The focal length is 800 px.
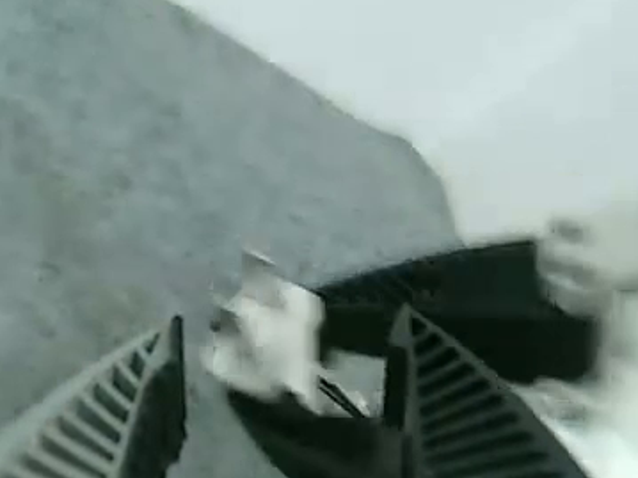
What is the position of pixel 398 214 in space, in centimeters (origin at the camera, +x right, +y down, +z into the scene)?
(6.7, -2.1, 67.5)

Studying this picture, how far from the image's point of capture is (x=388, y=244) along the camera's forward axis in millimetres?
614

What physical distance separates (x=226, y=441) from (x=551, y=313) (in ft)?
0.67

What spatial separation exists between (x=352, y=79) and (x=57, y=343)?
1.530 feet

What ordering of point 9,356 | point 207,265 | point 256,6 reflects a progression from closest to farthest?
point 9,356 < point 207,265 < point 256,6

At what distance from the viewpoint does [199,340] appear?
1.158ft

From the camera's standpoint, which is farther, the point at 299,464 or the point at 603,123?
the point at 603,123

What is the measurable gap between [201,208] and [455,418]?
0.33 meters

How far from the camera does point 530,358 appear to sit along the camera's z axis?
159 millimetres

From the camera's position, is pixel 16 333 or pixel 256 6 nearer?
pixel 16 333

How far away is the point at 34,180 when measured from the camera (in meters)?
0.32

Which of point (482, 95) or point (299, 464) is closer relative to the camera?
point (299, 464)

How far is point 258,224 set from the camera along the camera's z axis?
46.1 cm

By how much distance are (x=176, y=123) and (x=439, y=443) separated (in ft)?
1.23

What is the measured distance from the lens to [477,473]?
9.3cm

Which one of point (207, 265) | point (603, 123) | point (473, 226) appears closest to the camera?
point (207, 265)

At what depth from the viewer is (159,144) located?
419mm

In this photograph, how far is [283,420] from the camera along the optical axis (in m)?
0.16

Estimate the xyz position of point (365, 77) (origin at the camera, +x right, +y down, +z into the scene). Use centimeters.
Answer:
(4.0, -14.2, 69.9)

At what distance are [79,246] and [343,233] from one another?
0.26m

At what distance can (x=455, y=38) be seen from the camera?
710 millimetres

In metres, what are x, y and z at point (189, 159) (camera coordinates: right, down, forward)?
(-0.072, -0.044, 0.437)
